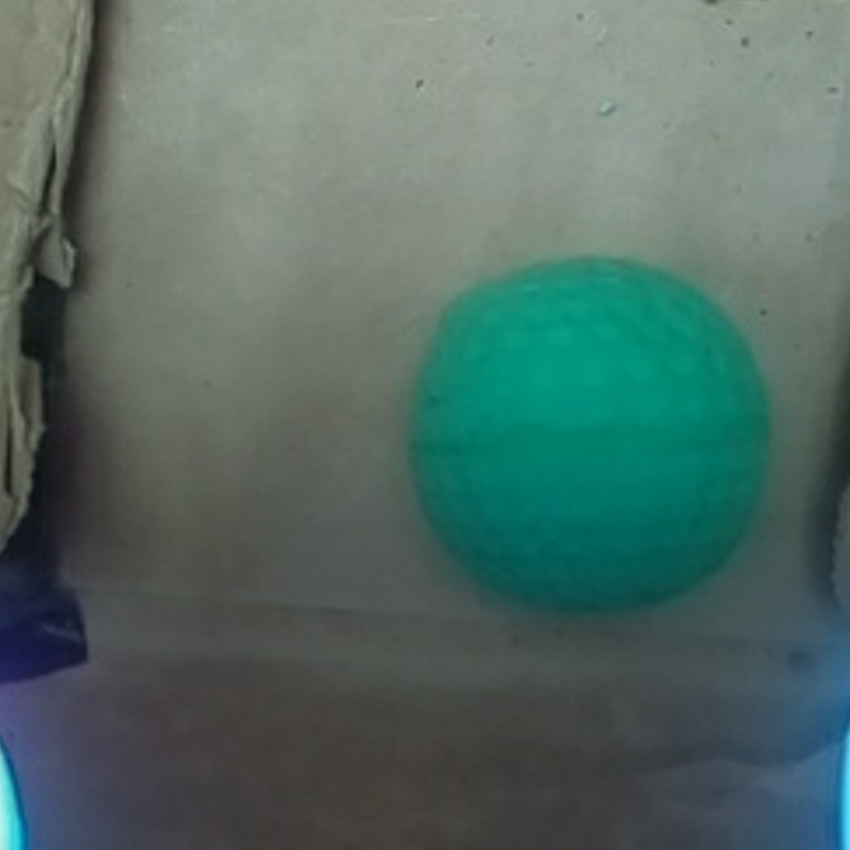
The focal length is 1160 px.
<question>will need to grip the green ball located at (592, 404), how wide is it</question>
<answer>4 cm</answer>
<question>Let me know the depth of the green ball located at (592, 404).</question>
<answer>11 cm</answer>
